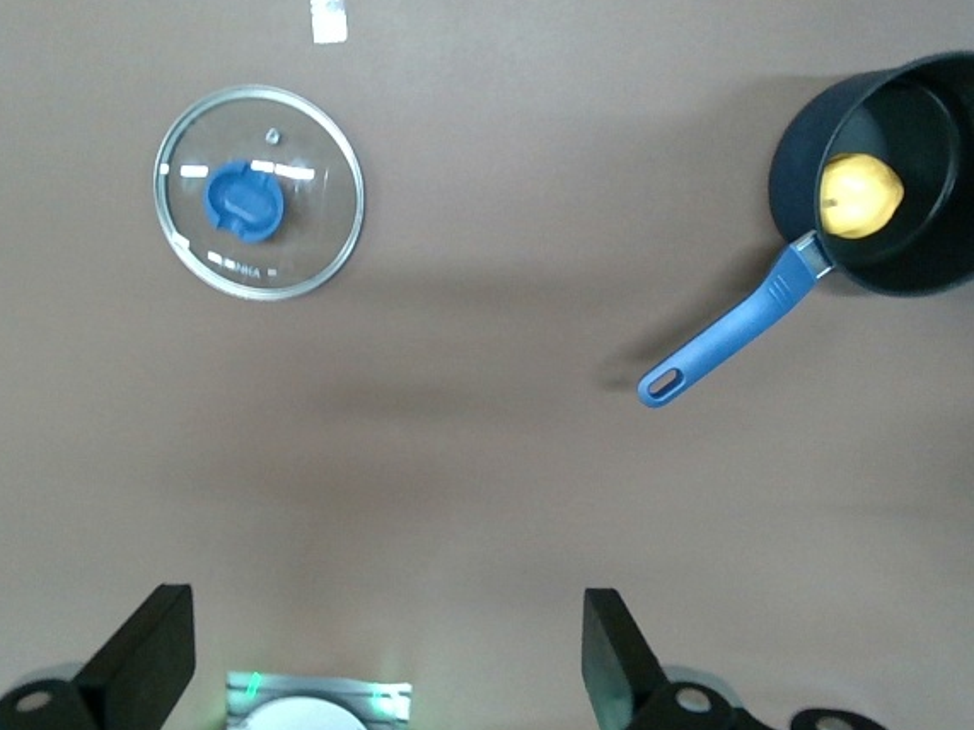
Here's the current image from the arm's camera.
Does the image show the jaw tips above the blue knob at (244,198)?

no

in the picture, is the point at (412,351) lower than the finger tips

no

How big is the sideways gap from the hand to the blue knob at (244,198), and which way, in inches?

5.1in to the left

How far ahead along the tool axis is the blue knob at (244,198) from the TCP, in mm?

341mm

